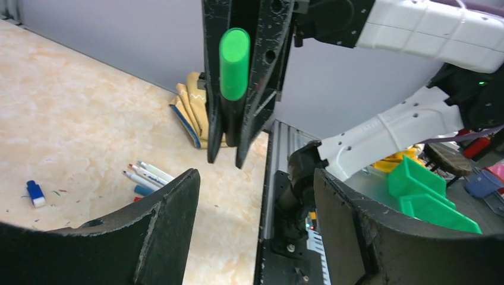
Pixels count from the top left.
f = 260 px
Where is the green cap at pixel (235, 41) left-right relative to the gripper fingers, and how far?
left: 1.1 centimeters
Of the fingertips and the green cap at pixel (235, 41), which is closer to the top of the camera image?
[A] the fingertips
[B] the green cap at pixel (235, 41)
B
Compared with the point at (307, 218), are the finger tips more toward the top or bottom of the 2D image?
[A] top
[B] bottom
A
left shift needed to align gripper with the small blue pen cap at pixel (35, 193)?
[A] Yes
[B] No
A
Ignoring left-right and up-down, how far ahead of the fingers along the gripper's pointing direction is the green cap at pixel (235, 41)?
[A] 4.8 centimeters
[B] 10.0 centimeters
A
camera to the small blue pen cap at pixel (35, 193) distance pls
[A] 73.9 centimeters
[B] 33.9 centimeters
B
